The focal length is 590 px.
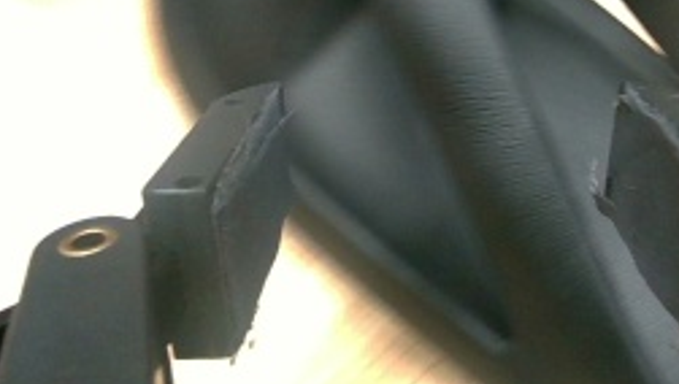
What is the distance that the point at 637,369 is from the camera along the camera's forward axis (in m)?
0.12

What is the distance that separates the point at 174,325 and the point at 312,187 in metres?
0.07

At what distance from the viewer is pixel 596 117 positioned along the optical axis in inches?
6.35

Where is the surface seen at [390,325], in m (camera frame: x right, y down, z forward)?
(0.015, 0.037, 0.166)

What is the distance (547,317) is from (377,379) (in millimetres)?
56

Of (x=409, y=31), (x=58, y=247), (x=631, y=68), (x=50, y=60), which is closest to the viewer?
(x=58, y=247)

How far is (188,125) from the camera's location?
0.18 meters

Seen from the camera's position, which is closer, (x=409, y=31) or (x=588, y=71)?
(x=409, y=31)

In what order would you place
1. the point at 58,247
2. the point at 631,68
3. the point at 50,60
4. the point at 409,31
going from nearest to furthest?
the point at 58,247 → the point at 409,31 → the point at 631,68 → the point at 50,60

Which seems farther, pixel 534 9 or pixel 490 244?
pixel 534 9

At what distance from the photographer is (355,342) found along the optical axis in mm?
165

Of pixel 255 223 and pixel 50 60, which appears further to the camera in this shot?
pixel 50 60

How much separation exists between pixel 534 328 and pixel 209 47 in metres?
0.12

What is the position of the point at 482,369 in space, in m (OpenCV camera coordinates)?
(0.034, 0.042, 0.140)

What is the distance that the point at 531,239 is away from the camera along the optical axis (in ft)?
0.40

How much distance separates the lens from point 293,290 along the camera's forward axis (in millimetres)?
169

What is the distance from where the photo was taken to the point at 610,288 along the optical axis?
0.388 feet

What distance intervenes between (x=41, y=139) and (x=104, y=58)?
3.0 centimetres

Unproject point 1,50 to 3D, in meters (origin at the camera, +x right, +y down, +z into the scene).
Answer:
(-0.104, -0.044, 0.191)

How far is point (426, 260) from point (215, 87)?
7.7 cm

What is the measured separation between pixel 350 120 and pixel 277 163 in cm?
6.0

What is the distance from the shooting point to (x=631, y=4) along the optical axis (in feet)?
0.50

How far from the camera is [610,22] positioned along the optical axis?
0.542 ft
